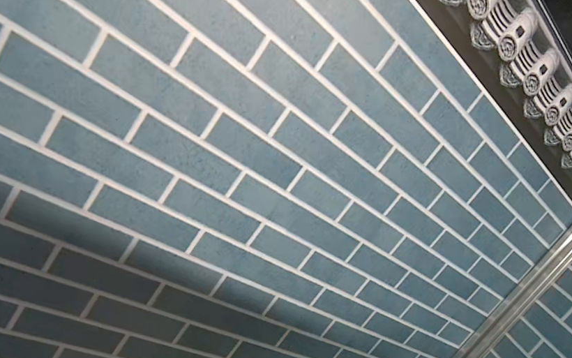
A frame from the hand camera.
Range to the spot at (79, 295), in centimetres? 52.2 centimetres
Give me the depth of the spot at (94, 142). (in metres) 0.446 metres
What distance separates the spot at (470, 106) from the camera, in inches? 25.3 inches
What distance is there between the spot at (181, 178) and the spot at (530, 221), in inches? 26.9 inches
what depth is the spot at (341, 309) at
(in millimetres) 745 millimetres
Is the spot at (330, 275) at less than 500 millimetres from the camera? no
